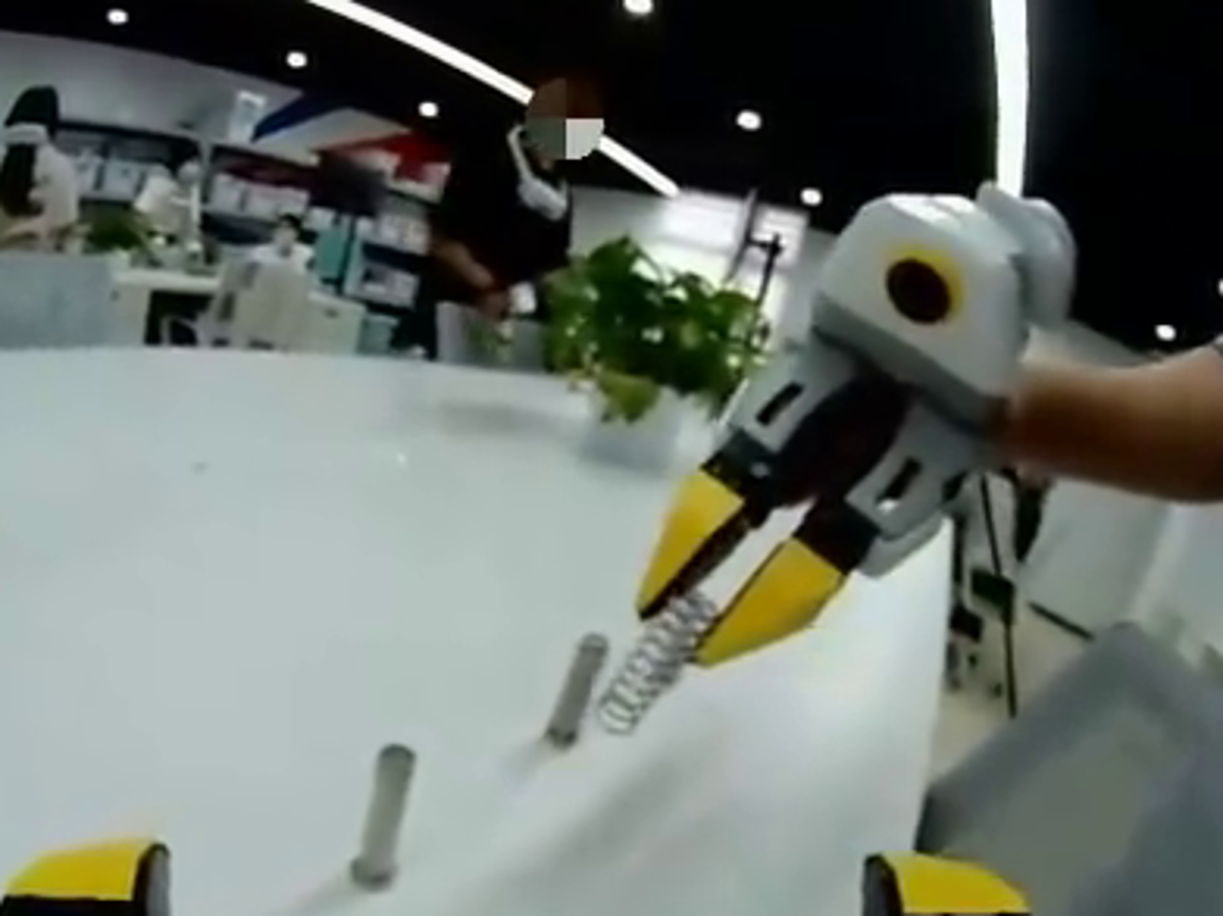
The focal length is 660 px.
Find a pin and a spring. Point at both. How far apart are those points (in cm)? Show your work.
Pin: pixel (370, 867), depth: about 20.5 cm
Spring: pixel (661, 651), depth: about 18.7 cm
Difference in the image plane: about 12.2 cm
Depth difference = 20.5 - 18.7 = 1.8 cm
Straight-line distance = sqrt(difference in the image plane^2 + depth difference^2) = sqrt(12.2^2 + 1.8^2) = 12.3 cm
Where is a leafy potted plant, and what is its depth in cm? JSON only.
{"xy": [649, 336], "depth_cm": 90.5}
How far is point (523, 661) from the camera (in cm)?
37.8
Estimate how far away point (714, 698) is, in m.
0.392
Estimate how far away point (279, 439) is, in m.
0.666
